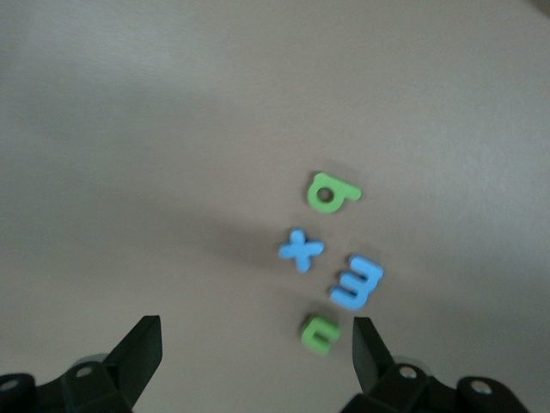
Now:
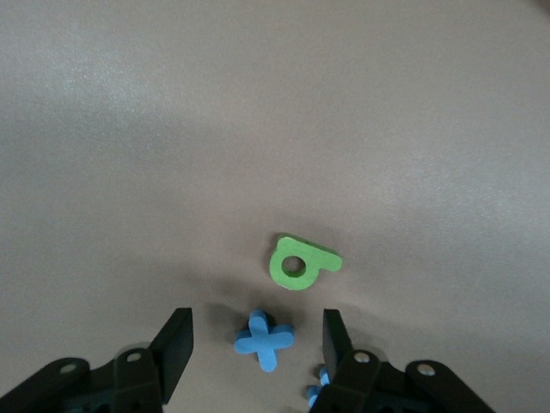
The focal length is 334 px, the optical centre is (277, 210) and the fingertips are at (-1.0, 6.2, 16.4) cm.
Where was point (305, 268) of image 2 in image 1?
[333, 196]
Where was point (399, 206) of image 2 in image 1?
[406, 154]
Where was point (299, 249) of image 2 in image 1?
[330, 182]
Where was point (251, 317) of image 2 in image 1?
[291, 232]
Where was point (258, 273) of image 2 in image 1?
[298, 200]
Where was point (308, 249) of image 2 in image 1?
[336, 183]
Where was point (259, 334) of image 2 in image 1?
[297, 244]
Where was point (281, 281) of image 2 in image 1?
[315, 206]
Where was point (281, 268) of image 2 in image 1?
[316, 196]
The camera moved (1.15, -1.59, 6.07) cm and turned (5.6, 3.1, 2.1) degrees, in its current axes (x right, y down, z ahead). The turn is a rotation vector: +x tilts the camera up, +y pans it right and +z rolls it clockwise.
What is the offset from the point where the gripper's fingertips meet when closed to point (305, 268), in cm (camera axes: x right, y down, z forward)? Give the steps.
Same point in image 1: (333, 196)
Lens distortion: small
Without the rotation = (333, 196) rotated by (-5.6, -3.1, -2.1) degrees = (315, 227)
Shift in y = 227 - 268 = -41 px
Pixels from centre = 227 - 210 = 17 px
Depth = (focal length × move down - pixels from centre × move ahead) / shift = (334 × (-1.59) - 17 × 6.07) / (-41) = (-531.06 - 103.19) / (-41) = -634.25 / (-41) = 15.5 cm
Right of the camera = (x - centre x) × depth / focal length = (305 - 277) × 15.5 / 334 = 1.3 cm
Down from the camera = (y - centre y) × depth / focal length = (268 - 210) × 15.5 / 334 = 2.7 cm
From the fingertips = (right, down, depth) - fingertips = (1.3, 2.7, 15.5) - (-1.0, 6.2, 16.4) = (2.3, -3.5, -0.9) cm
Between the fingers? no
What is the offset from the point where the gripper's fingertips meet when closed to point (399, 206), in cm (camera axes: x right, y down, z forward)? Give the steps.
Same point in image 1: (406, 154)
Lens distortion: small
Without the rotation = (406, 154) rotated by (-5.6, -3.1, -2.1) degrees = (383, 184)
Shift in y = 184 - 206 = -22 px
Pixels from centre = 184 - 210 = -26 px
Depth = (focal length × move down - pixels from centre × move ahead) / shift = (334 × (-1.59) - (-26) × 6.07) / (-22) = (-531.06 - (-157.82)) / (-22) = -373.24 / (-22) = 17.0 cm
Right of the camera = (x - centre x) × depth / focal length = (399 - 277) × 17.0 / 334 = 6.2 cm
Down from the camera = (y - centre y) × depth / focal length = (206 - 210) × 17.0 / 334 = -0.2 cm
From the fingertips = (right, down, depth) - fingertips = (6.2, -0.2, 17.0) - (-1.0, 6.2, 16.4) = (7.2, -6.4, 0.6) cm
Between the fingers? no
